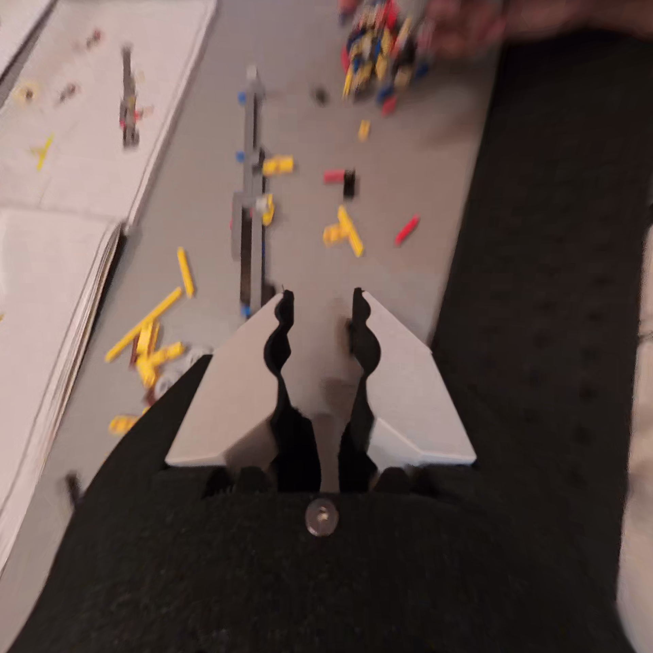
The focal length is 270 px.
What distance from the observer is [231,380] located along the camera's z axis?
0.084 meters

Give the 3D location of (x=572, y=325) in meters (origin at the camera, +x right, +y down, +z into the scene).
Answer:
(0.133, -0.001, 0.148)

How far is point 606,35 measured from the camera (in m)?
0.190

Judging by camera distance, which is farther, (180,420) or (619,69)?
(619,69)

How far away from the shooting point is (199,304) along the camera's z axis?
202mm

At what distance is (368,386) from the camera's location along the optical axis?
0.082m

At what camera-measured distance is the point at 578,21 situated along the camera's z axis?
0.187 meters

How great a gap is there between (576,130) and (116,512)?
0.286 m

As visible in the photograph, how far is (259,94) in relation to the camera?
0.236m

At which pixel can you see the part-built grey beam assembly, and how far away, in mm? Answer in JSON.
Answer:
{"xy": [251, 198], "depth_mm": 210}

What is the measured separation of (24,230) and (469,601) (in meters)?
0.339

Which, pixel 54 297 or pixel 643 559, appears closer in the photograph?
pixel 643 559

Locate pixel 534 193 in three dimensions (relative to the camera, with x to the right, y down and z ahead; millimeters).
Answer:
(128, -82, 169)

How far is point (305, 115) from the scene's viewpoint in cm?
23.2

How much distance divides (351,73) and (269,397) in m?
0.280

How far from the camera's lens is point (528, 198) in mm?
169

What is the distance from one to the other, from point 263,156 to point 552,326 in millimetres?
231

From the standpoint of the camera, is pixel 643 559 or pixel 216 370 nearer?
pixel 216 370
